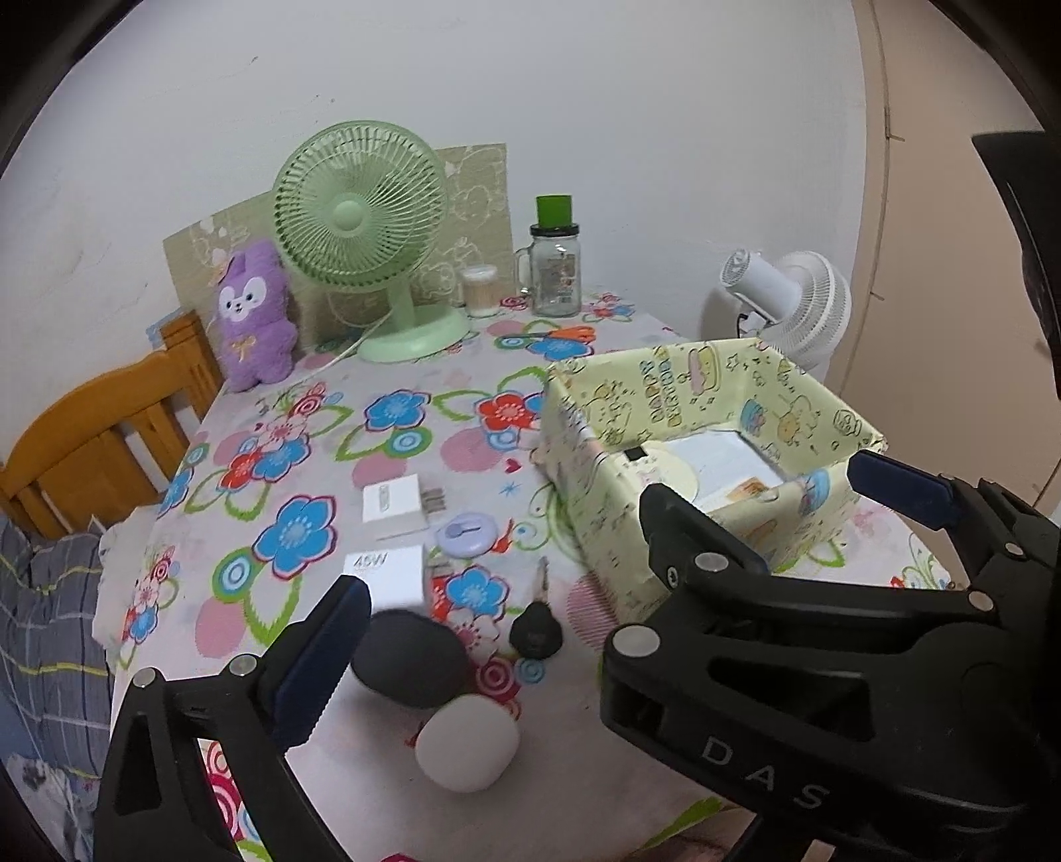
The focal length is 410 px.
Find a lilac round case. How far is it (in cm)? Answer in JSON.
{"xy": [467, 533], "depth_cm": 27.9}
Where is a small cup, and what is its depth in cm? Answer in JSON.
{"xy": [479, 291], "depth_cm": 59.1}
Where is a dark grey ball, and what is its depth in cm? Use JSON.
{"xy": [411, 660], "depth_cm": 20.1}
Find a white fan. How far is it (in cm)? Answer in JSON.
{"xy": [796, 298], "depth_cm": 64.3}
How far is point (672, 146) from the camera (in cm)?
57.4
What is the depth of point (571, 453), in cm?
24.0
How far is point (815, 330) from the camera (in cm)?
60.0
